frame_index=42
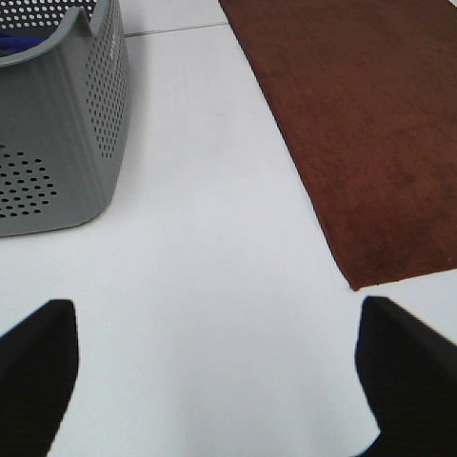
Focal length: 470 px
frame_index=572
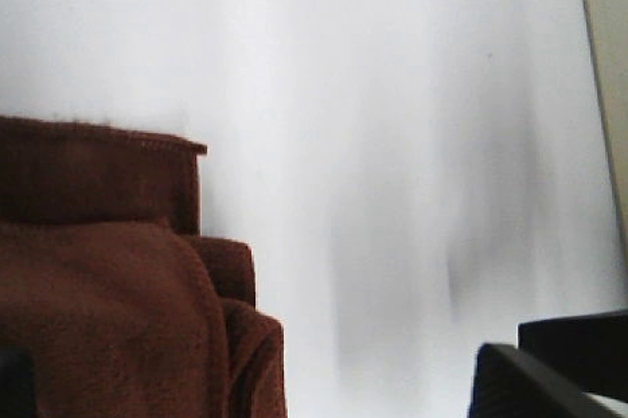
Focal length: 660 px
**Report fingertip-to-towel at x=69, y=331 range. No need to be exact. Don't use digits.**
Six centimetres.

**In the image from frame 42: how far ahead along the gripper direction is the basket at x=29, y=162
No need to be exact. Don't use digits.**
Twenty-seven centimetres.

